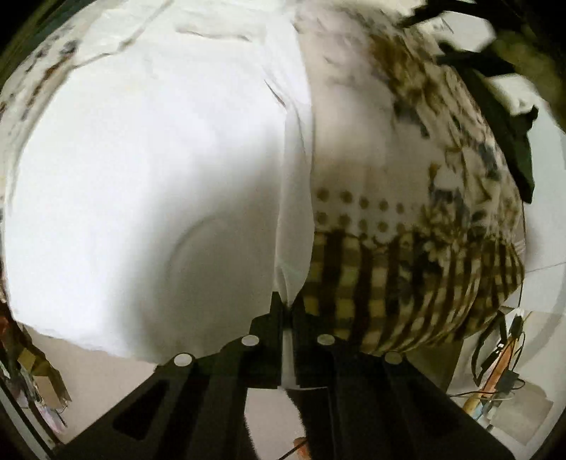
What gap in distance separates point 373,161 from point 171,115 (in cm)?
20.1

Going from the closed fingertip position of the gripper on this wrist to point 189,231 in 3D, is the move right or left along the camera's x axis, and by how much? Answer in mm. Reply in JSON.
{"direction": "left", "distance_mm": 81}

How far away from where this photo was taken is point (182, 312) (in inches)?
6.61

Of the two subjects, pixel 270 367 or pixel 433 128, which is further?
pixel 433 128

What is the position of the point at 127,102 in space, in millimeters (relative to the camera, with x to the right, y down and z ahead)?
(-172, -150, 148)

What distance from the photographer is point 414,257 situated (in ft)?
0.606

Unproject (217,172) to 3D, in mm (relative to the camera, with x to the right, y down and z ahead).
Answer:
(-58, -59, 172)

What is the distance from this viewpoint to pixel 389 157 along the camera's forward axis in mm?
184

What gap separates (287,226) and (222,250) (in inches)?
2.52

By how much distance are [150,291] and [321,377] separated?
0.166 m

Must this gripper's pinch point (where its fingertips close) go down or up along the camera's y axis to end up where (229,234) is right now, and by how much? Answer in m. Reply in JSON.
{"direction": "up", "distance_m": 0.040}

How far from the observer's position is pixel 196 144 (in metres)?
0.169

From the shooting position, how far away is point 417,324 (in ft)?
0.599

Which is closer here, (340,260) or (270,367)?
(270,367)

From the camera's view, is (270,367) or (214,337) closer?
(270,367)

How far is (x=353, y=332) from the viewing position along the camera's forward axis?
17.3 cm

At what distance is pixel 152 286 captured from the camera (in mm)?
163

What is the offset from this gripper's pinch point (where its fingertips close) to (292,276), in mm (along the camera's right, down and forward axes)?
(4, -13, 0)

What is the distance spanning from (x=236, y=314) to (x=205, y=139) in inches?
6.17

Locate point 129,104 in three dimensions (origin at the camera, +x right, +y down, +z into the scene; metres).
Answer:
(-0.168, -0.147, 0.150)

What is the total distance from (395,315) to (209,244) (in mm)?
180

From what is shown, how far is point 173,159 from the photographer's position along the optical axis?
166 millimetres

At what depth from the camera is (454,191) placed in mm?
192

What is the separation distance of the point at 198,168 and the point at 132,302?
5.40 inches

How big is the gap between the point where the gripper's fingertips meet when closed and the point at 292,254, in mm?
27
